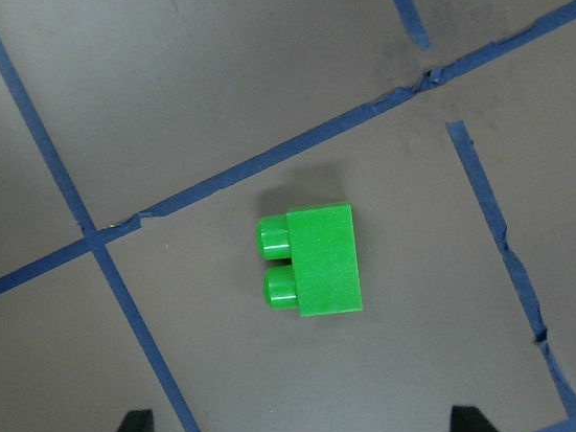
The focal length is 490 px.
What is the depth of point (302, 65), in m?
0.296
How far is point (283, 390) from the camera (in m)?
0.331
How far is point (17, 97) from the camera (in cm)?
31.6
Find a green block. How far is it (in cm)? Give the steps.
Pixel: (314, 236)
Edges: (302, 208), (314, 314)
Apparent size = sqrt((314 - 302)^2 + (314 - 208)^2) = 107 px
True size: about 6.3 cm
Distance = focal length * true size / apparent size = 490 * 6.3 / 107 = 28.9 cm
